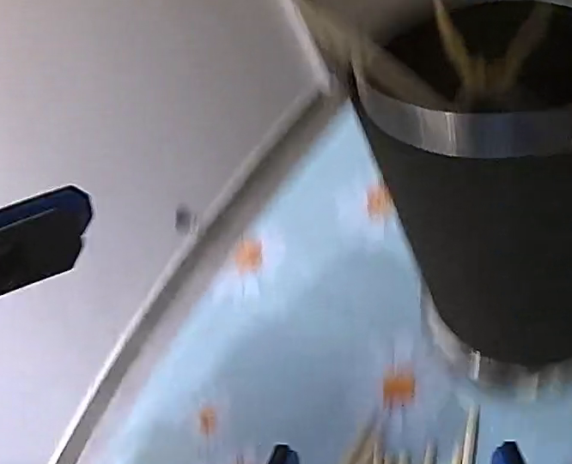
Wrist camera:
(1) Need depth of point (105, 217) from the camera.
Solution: The camera is separated from point (105, 217) by 1.46 meters.
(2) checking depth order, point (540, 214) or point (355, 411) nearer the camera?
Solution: In the comparison between point (540, 214) and point (355, 411), the closer to the camera is point (540, 214).
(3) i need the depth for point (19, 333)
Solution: Point (19, 333) appears at a camera distance of 1.31 meters.
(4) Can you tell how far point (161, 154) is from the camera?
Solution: In this image, the depth of point (161, 154) is roughly 1.55 meters.
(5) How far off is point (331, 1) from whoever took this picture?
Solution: The camera sees point (331, 1) at a depth of 1.59 meters.
